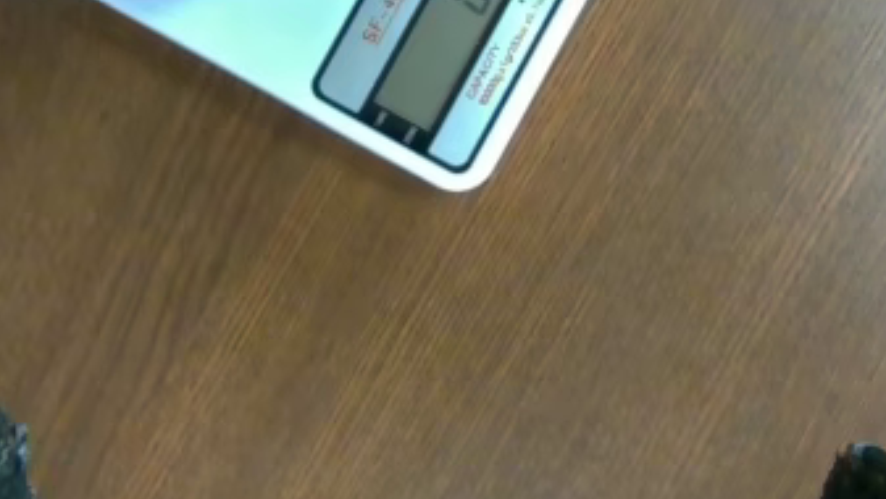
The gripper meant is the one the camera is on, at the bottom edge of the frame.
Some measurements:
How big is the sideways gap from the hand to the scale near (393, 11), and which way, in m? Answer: 0.014 left
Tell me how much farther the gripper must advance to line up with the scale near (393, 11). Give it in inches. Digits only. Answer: 7.6
